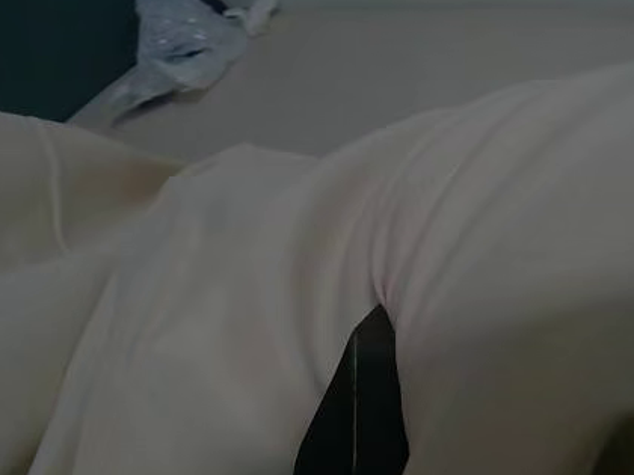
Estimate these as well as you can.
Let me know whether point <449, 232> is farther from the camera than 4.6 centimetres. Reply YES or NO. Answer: YES
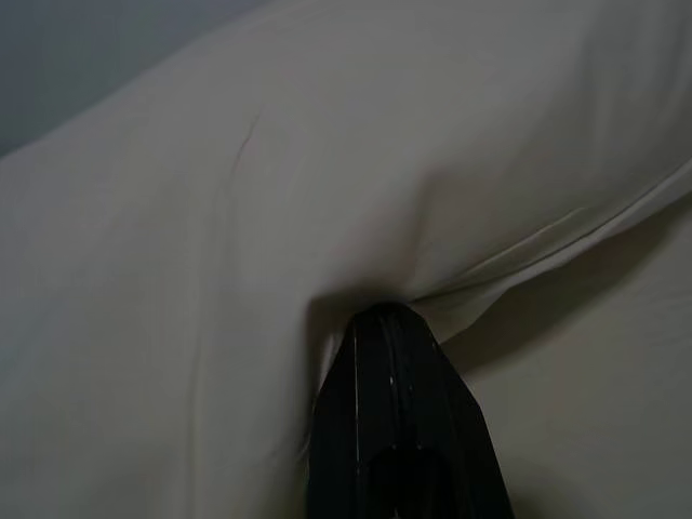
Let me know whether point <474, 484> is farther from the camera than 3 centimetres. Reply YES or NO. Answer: YES
